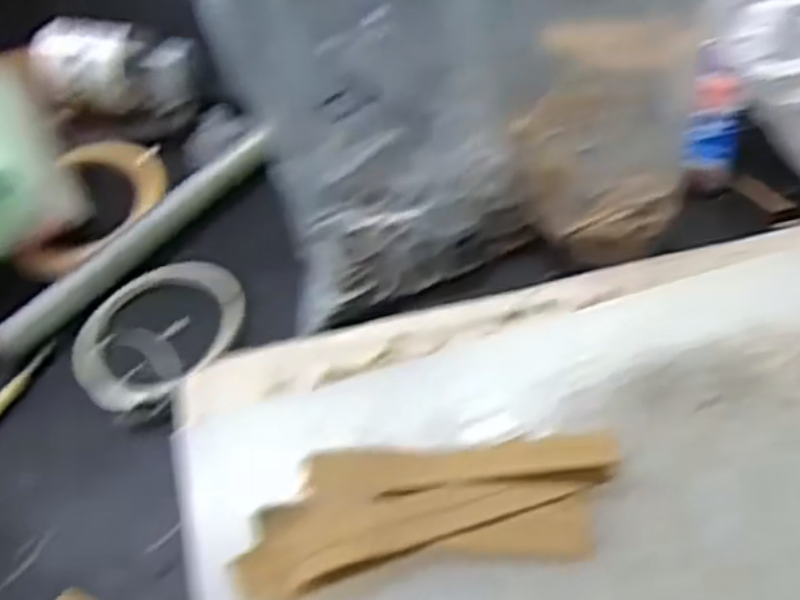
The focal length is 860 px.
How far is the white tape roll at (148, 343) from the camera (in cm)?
45.3
